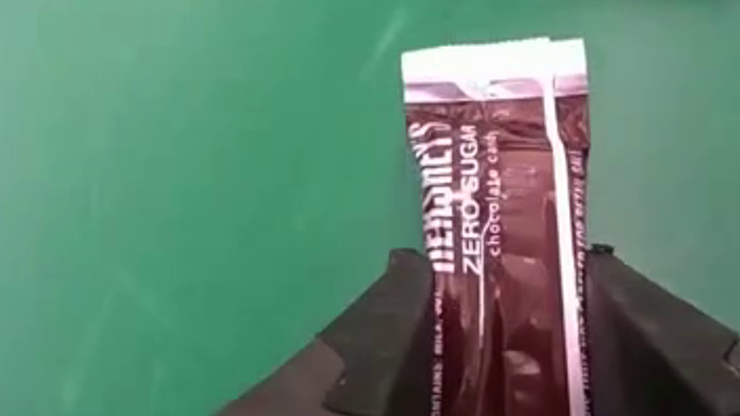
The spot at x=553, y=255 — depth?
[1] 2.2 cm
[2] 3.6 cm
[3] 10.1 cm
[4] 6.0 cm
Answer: 3
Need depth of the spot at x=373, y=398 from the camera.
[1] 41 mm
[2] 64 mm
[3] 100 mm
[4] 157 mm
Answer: 2
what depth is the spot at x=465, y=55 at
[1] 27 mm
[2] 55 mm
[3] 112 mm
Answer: 3
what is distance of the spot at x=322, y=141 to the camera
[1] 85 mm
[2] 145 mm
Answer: 2
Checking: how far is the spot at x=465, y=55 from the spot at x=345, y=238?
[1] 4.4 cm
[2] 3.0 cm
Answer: 1
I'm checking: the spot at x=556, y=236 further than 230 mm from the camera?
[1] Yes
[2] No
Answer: 2
